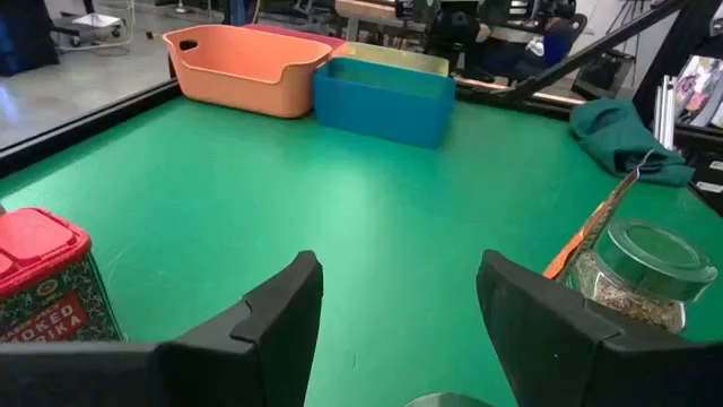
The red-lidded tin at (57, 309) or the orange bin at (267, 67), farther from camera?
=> The orange bin
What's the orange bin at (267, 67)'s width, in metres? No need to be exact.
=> 0.19 m
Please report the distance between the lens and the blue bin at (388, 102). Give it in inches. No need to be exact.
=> 19 in
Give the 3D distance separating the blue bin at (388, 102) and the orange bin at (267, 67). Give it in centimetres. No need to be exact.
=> 25 cm
